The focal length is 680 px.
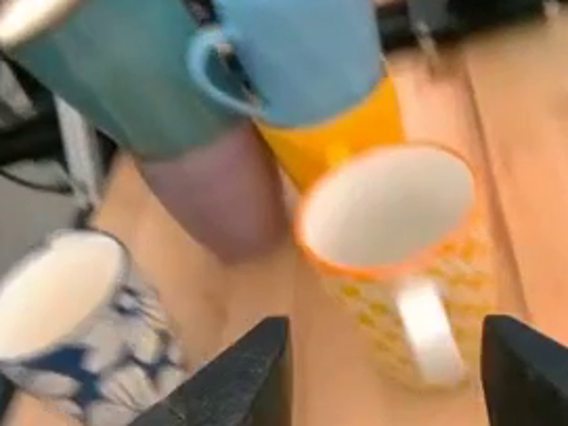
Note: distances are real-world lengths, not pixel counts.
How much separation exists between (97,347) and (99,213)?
0.957 feet

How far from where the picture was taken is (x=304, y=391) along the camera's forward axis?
1.232ft

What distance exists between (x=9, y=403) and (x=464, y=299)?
32.4cm

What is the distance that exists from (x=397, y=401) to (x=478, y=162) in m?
0.191

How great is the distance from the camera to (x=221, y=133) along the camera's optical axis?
0.406 meters

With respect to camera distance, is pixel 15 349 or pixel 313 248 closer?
pixel 313 248

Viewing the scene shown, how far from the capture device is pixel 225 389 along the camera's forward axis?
7.8cm

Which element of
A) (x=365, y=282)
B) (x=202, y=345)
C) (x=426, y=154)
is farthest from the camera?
(x=202, y=345)

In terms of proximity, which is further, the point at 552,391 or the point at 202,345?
the point at 202,345

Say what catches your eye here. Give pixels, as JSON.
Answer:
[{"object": "yellow-patterned mug", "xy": [397, 263]}]

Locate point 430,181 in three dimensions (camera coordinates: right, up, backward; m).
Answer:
(0.069, 0.015, -0.313)

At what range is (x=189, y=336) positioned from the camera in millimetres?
444

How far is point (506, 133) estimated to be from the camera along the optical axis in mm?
475

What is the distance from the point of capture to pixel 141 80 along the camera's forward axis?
36.7 centimetres

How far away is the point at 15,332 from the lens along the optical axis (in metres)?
0.334

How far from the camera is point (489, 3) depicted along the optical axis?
1.872 ft

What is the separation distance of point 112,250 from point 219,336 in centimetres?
10.9

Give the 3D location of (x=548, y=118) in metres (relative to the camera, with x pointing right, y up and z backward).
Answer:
(0.187, 0.067, -0.469)
